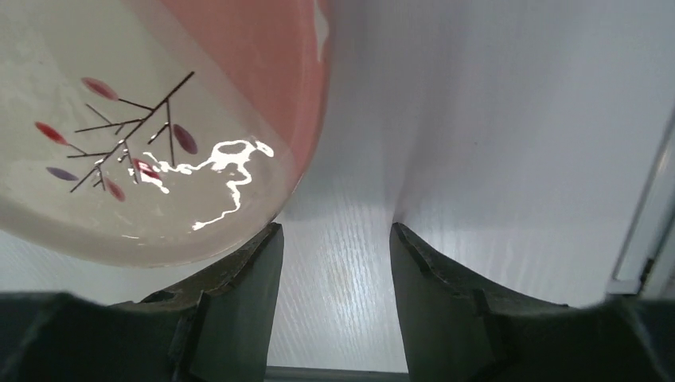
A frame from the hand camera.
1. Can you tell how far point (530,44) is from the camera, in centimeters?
Point (530,44) sits about 10.6 cm away.
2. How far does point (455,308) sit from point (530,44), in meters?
Best guess: 0.086 m.
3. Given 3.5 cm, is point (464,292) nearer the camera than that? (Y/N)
N
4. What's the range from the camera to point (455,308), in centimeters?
Roughly 6.9 cm from the viewpoint.
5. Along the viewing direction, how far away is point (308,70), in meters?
Looks like 0.113 m.
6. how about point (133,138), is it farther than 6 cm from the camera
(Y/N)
Y
